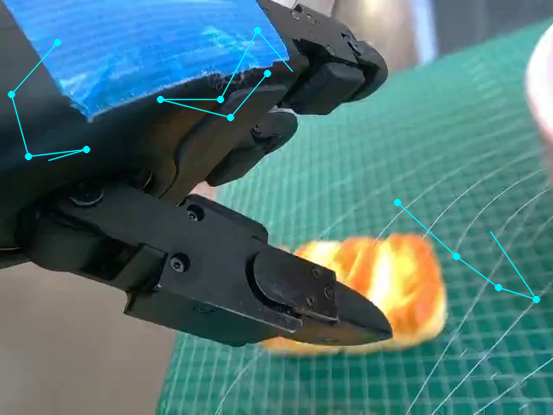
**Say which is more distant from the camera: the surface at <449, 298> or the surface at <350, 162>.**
The surface at <350, 162>, it's more distant.

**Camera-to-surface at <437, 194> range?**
I'd say 23.9 cm.

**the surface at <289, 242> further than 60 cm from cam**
No

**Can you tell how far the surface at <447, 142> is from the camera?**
Approximately 26.6 cm.

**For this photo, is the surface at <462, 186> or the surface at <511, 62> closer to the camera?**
The surface at <462, 186>, I think.

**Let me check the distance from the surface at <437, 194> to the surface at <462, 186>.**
Around 1.7 cm.

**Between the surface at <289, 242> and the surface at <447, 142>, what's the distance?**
About 14.7 cm.

